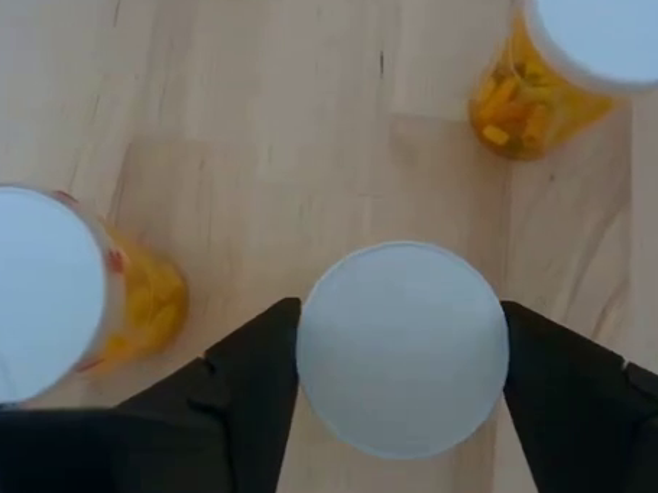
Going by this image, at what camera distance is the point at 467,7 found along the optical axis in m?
0.187

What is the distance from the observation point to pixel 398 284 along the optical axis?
0.098m

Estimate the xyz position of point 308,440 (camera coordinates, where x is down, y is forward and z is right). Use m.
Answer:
(0.067, 0.163, -0.007)

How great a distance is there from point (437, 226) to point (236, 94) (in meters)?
0.092

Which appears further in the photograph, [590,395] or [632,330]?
[632,330]

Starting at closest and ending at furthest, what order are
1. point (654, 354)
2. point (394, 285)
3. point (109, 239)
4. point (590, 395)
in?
point (590, 395), point (394, 285), point (109, 239), point (654, 354)

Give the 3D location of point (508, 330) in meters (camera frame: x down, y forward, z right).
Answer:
(0.017, 0.093, 0.037)

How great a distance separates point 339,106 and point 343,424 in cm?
12.5

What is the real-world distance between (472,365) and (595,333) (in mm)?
99

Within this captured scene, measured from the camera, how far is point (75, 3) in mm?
188

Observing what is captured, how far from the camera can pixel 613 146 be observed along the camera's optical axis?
17.7 centimetres

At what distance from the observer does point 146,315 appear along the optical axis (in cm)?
14.1

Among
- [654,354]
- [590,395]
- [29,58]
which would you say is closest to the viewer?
[590,395]

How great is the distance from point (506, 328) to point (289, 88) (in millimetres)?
129

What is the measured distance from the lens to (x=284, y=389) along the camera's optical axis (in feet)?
0.293

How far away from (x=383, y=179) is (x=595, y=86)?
0.270 feet

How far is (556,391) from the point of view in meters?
0.076

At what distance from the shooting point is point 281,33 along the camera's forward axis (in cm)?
18.6

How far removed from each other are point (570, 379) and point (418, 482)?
0.106m

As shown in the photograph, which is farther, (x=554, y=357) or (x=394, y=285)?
(x=394, y=285)

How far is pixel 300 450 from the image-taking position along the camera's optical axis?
0.163 metres

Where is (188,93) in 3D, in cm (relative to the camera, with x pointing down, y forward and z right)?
(-5.8, 18.2, -5.3)

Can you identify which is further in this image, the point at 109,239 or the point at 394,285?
the point at 109,239
